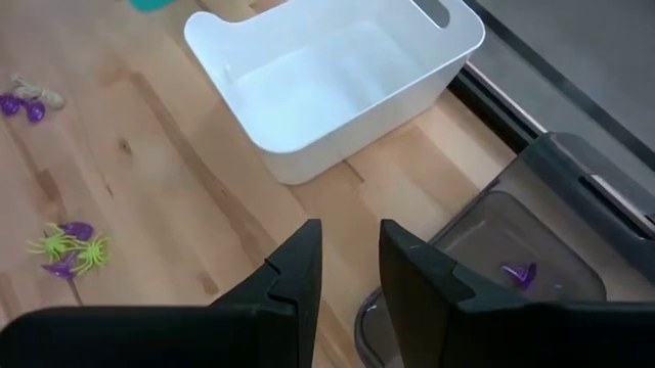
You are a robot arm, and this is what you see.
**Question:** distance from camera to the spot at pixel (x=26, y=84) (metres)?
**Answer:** 0.308 metres

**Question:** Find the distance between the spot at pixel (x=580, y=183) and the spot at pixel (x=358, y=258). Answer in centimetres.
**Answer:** 16.4 centimetres

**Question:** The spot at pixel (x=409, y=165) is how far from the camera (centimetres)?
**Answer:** 29.0 centimetres

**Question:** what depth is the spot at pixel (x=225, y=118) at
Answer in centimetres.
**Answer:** 30.2 centimetres

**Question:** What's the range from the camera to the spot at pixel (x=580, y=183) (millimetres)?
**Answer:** 225 millimetres

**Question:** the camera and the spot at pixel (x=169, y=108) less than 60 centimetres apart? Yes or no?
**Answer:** yes

